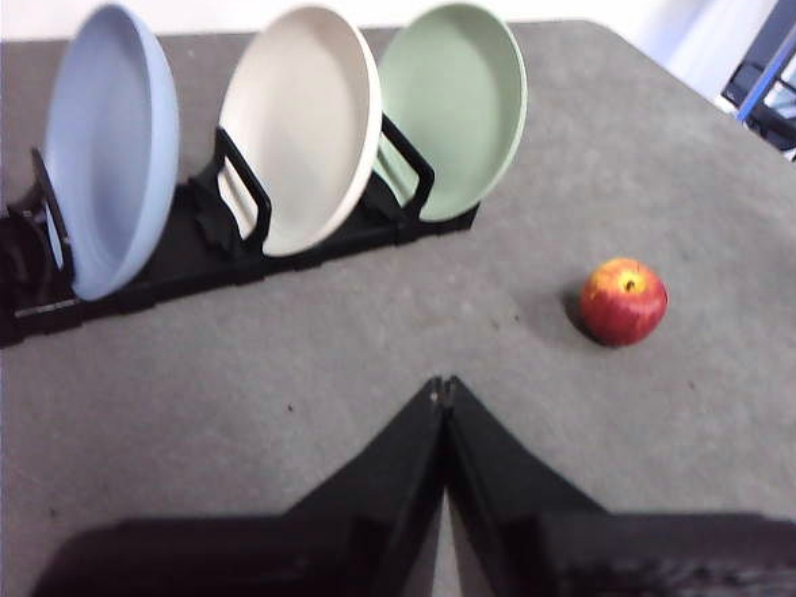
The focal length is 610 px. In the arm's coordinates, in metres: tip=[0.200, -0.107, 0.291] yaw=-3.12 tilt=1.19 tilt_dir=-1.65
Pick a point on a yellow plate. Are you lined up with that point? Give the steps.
Yellow plate: at (302, 123)
Where the gripper would land if lowered vertically: below the picture
Gap right in the picture ≈ -0.077 m
Gap up in the picture ≈ 0.402 m
Picture right, in the arm's axes = (cos(yaw), sin(yaw)) = (cos(-3.12), sin(-3.12)) = (-1.000, -0.022)
Picture up, in the arm's axes = (-sin(yaw), cos(yaw)) = (0.022, -1.000)
Move = gap right × picture right + gap up × picture up = -0.077 × (-1.000, -0.022) + 0.402 × (0.022, -1.000) = (0.086, -0.400) m
Target = tip + move = (0.200, -0.107) + (0.086, -0.400) = (0.286, -0.507) m
Length of the move = √(0.086² + (-0.400)²) = 0.409 m
Lined up (within 0.02 m)? 0.409 ≥ 0.02, so no
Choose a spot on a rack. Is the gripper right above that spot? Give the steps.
Rack: at (205, 238)
Where the gripper would land if lowered vertically: below the picture
Gap right in the picture ≈ -0.140 m
Gap up in the picture ≈ 0.327 m
Picture right, in the arm's axes = (cos(yaw), sin(yaw)) = (cos(-3.12), sin(-3.12)) = (-1.000, -0.022)
Picture up, in the arm's axes = (-sin(yaw), cos(yaw)) = (0.022, -1.000)
Move = gap right × picture right + gap up × picture up = -0.140 × (-1.000, -0.022) + 0.327 × (0.022, -1.000) = (0.147, -0.324) m
Target = tip + move = (0.200, -0.107) + (0.147, -0.324) = (0.347, -0.431) m
Length of the move = √(0.147² + (-0.324)²) = 0.356 m
Lined up (within 0.02 m)? 0.356 ≥ 0.02, so no
